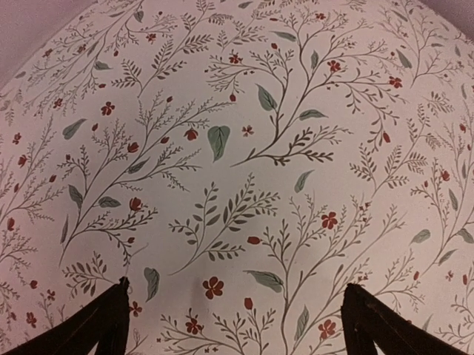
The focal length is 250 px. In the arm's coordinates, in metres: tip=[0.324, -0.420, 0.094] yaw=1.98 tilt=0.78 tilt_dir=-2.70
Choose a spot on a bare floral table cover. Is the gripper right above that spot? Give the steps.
Bare floral table cover: pixel (237, 148)
Going straight down, the gripper lands at: (239, 281)
Offset right in the picture ≈ -0.002 m
Offset up in the picture ≈ 0.109 m
Picture right, in the arm's axes = (cos(yaw), sin(yaw)) = (cos(1.98), sin(1.98)) = (-0.398, 0.917)
Picture up, in the arm's axes = (-sin(yaw), cos(yaw)) = (-0.917, -0.398)
Move = offset right × picture right + offset up × picture up = -0.002 × (-0.398, 0.917) + 0.109 × (-0.917, -0.398) = (-0.099, -0.045) m
Goal = tip + move = (0.324, -0.420) + (-0.099, -0.045) = (0.225, -0.465) m
Distance to move = √((-0.099)² + (-0.045)²) = 0.109 m
Lined up (within 0.02 m)? 0.109 ≥ 0.02, so no
